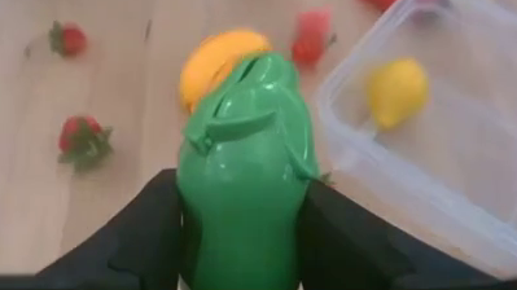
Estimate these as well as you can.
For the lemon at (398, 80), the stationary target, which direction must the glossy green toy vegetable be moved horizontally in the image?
right
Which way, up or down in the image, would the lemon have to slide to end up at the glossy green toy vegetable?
down
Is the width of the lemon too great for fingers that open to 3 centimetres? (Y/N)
Y
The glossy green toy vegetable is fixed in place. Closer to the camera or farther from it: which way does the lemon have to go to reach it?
closer
